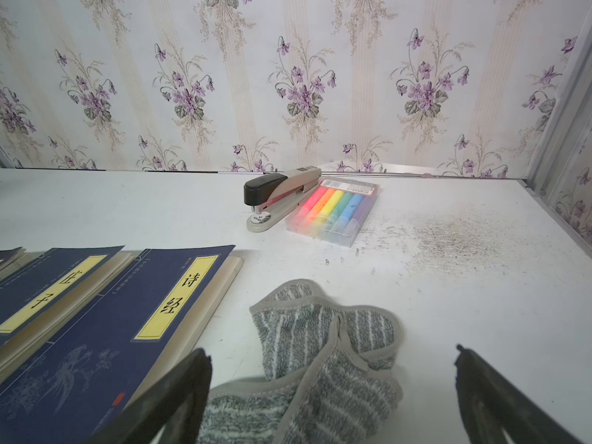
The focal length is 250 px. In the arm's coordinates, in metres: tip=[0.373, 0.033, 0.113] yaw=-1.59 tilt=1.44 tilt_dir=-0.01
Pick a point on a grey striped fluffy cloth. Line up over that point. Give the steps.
Grey striped fluffy cloth: pixel (326, 395)
Where the gripper would land: below the image
Gap right in the image ≈ -0.003 m
Gap up in the image ≈ 0.029 m
Image right, in the arm's axes = (cos(yaw), sin(yaw)) = (cos(-1.59), sin(-1.59)) = (-0.019, -1.000)
Image up, in the arm's axes = (-sin(yaw), cos(yaw)) = (1.000, -0.019)
Move = gap right × image right + gap up × image up = -0.003 × (-0.019, -1.000) + 0.029 × (1.000, -0.019) = (0.029, 0.002) m
New position = tip + move = (0.373, 0.033) + (0.029, 0.002) = (0.402, 0.035) m
Length of the move = √(0.029² + 0.002²) = 0.029 m
Lined up before the move (within 0.02 m)? 0.029 ≥ 0.02, so no
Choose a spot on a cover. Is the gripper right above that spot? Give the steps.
Cover: pixel (74, 384)
Where the gripper would land: below the image
Gap right in the image ≈ -0.202 m
Gap up in the image ≈ 0.042 m
Image right, in the arm's axes = (cos(yaw), sin(yaw)) = (cos(-1.59), sin(-1.59)) = (-0.019, -1.000)
Image up, in the arm's axes = (-sin(yaw), cos(yaw)) = (1.000, -0.019)
Move = gap right × image right + gap up × image up = -0.202 × (-0.019, -1.000) + 0.042 × (1.000, -0.019) = (0.046, 0.201) m
New position = tip + move = (0.373, 0.033) + (0.046, 0.201) = (0.419, 0.234) m
Length of the move = √(0.046² + 0.201²) = 0.206 m
Lined up (within 0.02 m)? 0.206 ≥ 0.02, so no
